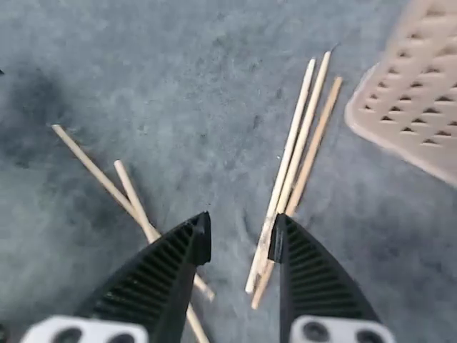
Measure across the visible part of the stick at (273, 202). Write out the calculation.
Real span ~ 20.1 cm
Opposite edges: (248, 293), (314, 58)
Span in the image = sqrt((314 - 248)**2 + (293 - 58)**2) = 244 px
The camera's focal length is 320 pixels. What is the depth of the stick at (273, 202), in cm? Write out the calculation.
Depth = focal length * real span / span in the image = 320 * 20.1 / 244 = 26.4 cm
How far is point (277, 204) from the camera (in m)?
0.249
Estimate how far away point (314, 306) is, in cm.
8.4
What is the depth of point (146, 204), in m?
0.259
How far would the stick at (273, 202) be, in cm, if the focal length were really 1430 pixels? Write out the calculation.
Depth = focal length * real span / span in the image = 1430 * 20.1 / 244 = 117.8 cm
